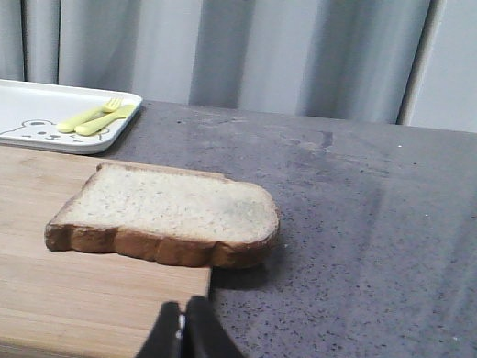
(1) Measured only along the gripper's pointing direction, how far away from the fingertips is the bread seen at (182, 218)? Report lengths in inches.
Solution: Roughly 6.7 inches.
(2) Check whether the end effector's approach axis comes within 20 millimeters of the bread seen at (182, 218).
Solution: no
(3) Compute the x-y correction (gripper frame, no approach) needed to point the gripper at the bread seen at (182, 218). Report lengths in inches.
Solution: 0.1 inches to the left, 1.4 inches down.
